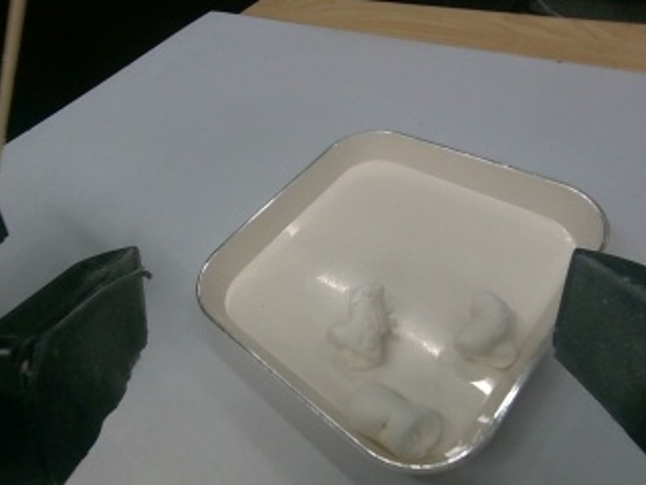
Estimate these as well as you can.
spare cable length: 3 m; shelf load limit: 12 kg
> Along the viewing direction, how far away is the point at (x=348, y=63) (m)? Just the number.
0.363
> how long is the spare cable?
3 m
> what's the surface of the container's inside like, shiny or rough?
it looks smooth and a bit shiny, with bright glints of light on it.
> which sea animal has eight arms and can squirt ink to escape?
an octopus
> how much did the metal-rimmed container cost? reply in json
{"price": null, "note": "can't tell the price from a photo"}
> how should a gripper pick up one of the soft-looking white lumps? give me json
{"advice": "close slowly and grip lightly around its sides so it doesn't get squashed, then lift it straight up"}
